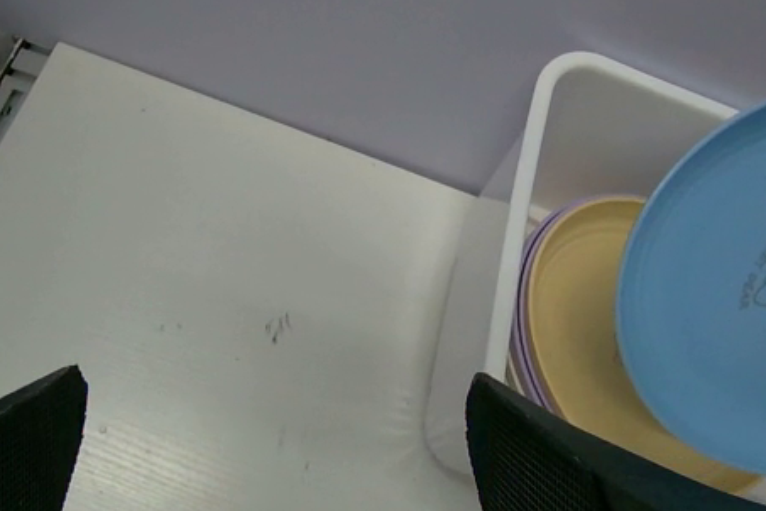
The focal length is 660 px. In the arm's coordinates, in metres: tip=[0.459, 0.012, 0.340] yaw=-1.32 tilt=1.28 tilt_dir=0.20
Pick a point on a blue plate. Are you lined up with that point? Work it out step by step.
Blue plate: at (731, 271)
Going straight down, the gripper lands at: (200, 507)
Offset right in the image ≈ 0.246 m
Offset up in the image ≈ 0.103 m
Image right, in the arm's axes = (cos(yaw), sin(yaw)) = (cos(-1.32), sin(-1.32)) = (0.248, -0.969)
Image up, in the arm's axes = (-sin(yaw), cos(yaw)) = (0.969, 0.248)
Move = offset right × image right + offset up × image up = 0.246 × (0.248, -0.969) + 0.103 × (0.969, 0.248) = (0.161, -0.213) m
Target = tip + move = (0.459, 0.012) + (0.161, -0.213) = (0.620, -0.201) m
Length of the move = √(0.161² + (-0.213)²) = 0.267 m
Lined up (within 0.02 m)? 0.267 ≥ 0.02, so no
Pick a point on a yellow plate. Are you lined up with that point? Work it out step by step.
Yellow plate: at (577, 264)
Going straight down, the gripper lands at: (200, 507)
Offset right in the image ≈ 0.231 m
Offset up in the image ≈ 0.151 m
Image right, in the arm's axes = (cos(yaw), sin(yaw)) = (cos(-1.32), sin(-1.32)) = (0.248, -0.969)
Image up, in the arm's axes = (-sin(yaw), cos(yaw)) = (0.969, 0.248)
Move = offset right × image right + offset up × image up = 0.231 × (0.248, -0.969) + 0.151 × (0.969, 0.248) = (0.204, -0.186) m
Target = tip + move = (0.459, 0.012) + (0.204, -0.186) = (0.663, -0.174) m
Length of the move = √(0.204² + (-0.186)²) = 0.276 m
Lined up (within 0.02 m)? 0.276 ≥ 0.02, so no
